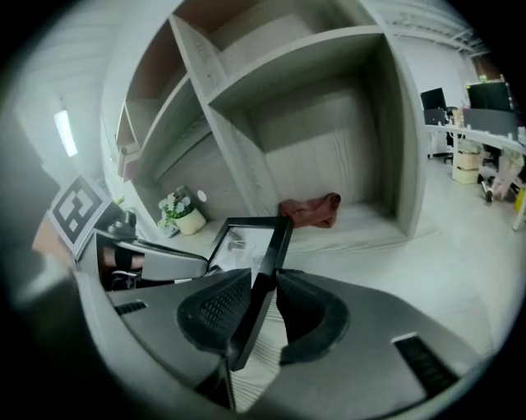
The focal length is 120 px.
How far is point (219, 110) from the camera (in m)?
0.160
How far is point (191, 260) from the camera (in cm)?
12.2
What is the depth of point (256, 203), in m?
0.221
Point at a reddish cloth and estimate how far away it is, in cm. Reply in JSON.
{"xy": [318, 212], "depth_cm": 24.1}
